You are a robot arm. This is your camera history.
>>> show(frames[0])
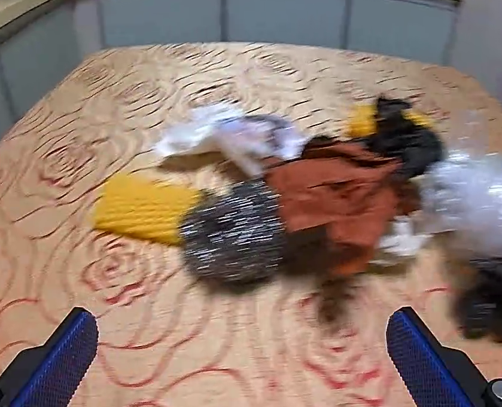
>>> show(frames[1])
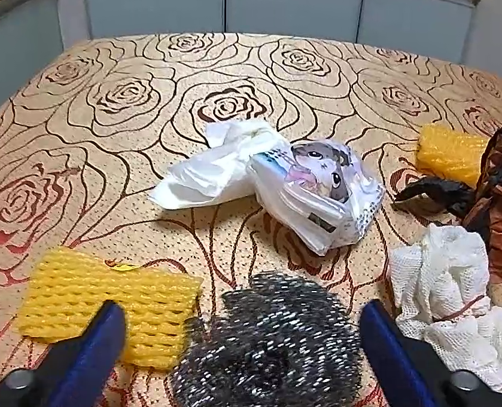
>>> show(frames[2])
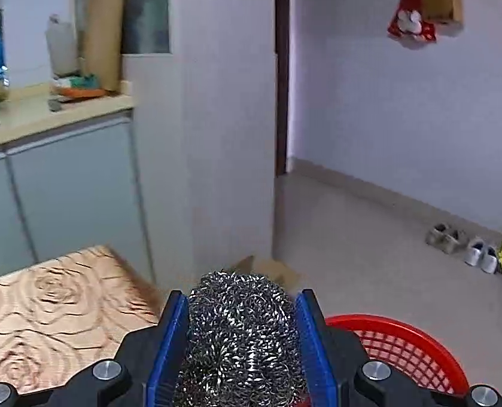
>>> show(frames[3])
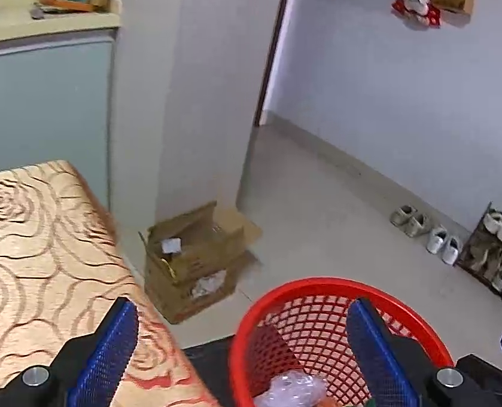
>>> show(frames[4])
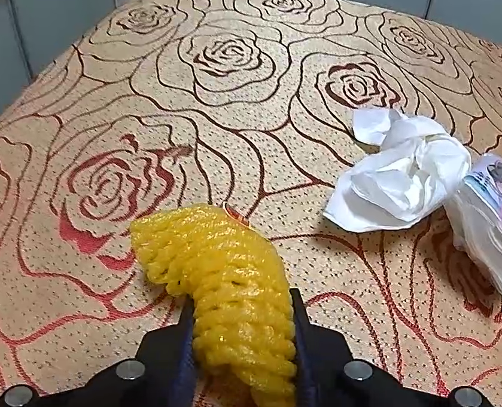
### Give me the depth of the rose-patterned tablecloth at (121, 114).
Estimated at 8.0in.

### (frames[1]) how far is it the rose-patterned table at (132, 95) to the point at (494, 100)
16.1in

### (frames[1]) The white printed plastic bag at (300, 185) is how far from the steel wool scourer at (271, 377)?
It's about 3.3in.

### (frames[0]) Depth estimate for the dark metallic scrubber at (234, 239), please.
Approximately 7.7in.

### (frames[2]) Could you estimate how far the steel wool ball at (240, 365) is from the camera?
About 4.2in from the camera.

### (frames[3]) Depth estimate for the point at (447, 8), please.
The point at (447, 8) sits about 53.7in away.

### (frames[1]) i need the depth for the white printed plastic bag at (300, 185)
The camera is 6.3in from the white printed plastic bag at (300, 185).

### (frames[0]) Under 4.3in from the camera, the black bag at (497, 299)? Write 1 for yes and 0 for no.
0

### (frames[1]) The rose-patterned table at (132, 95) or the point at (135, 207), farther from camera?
The rose-patterned table at (132, 95), I'd say.

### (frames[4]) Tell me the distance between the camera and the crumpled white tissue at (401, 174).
It's roughly 5.2in from the lens.

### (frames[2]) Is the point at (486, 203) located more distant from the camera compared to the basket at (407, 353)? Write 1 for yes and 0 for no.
1

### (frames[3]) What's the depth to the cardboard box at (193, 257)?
37.8in, roughly.

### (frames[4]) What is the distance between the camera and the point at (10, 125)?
7.7in.

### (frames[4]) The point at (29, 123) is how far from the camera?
Somewhere near 7.8in.

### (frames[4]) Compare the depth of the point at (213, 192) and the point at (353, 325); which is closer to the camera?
Going with the point at (353, 325).

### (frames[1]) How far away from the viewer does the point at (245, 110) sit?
Roughly 11.5in from the viewpoint.

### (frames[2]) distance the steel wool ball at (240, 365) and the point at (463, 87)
Somewhere around 74.2in.

